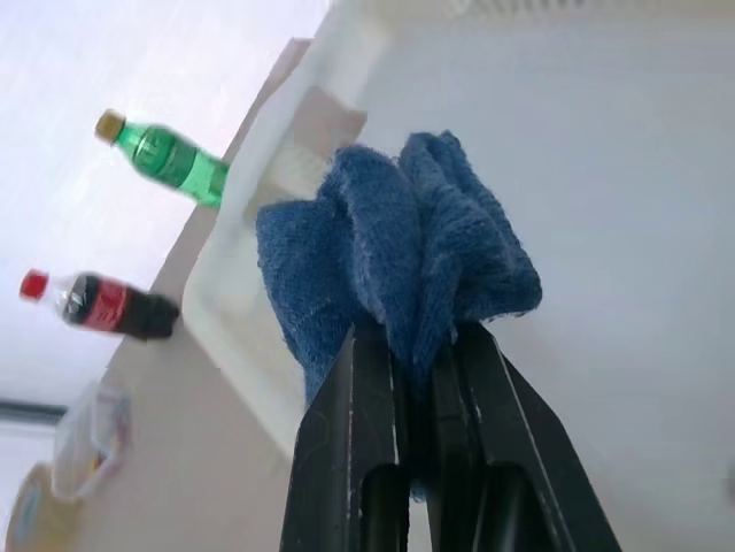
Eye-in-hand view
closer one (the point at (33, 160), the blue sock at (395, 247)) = blue sock at (395, 247)
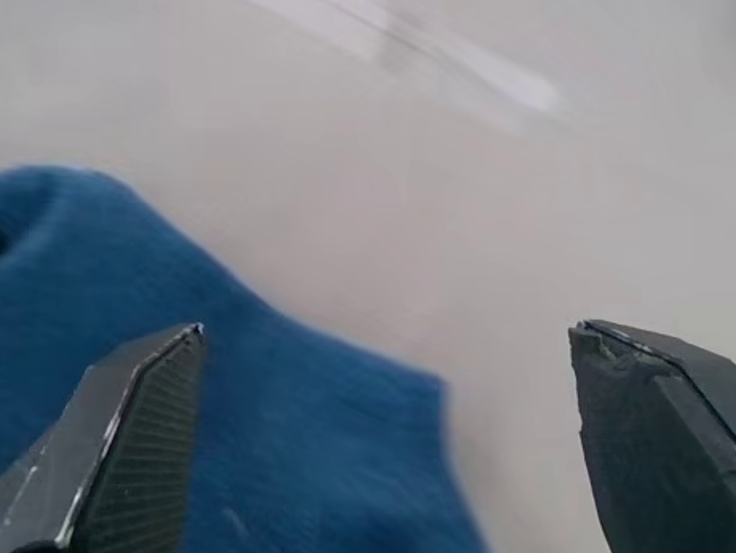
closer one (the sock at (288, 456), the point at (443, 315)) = sock at (288, 456)
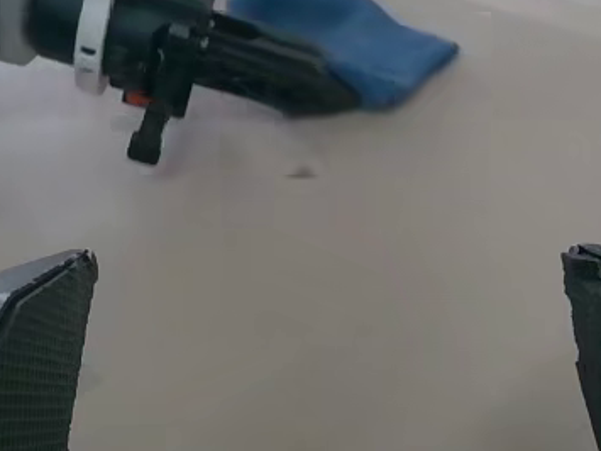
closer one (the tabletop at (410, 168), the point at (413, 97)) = tabletop at (410, 168)
